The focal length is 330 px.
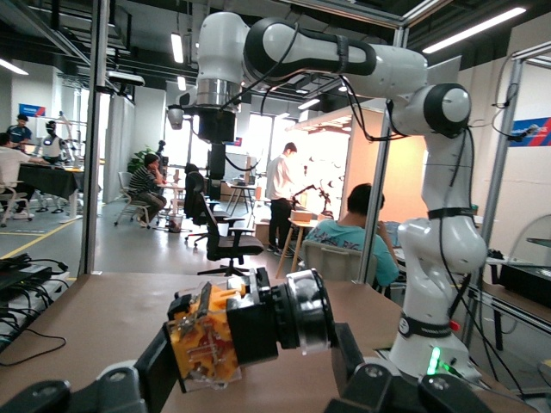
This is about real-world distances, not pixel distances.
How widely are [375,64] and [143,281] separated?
1102 millimetres

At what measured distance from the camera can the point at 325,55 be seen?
0.62 meters

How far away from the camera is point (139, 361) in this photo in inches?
4.82

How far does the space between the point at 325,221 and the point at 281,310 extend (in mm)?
1969

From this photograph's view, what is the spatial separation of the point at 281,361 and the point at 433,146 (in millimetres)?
646

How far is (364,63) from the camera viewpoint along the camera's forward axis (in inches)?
25.78

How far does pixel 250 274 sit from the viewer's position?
0.16 meters

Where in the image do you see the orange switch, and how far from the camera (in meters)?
(225, 335), 0.137 meters

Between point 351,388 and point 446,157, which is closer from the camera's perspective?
point 351,388

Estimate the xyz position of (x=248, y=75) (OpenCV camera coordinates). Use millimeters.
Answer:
(-56, -252, 620)

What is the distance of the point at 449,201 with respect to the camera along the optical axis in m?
0.76

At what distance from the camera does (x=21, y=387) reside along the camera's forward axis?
65.3cm

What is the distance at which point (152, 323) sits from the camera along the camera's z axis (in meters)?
0.97

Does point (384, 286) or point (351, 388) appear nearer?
point (351, 388)

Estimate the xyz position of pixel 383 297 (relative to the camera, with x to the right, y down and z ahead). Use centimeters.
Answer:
(44.7, 37.0, 141.2)

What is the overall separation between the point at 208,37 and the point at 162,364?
2.030ft

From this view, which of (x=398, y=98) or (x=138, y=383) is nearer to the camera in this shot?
(x=138, y=383)

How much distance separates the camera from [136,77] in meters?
1.20
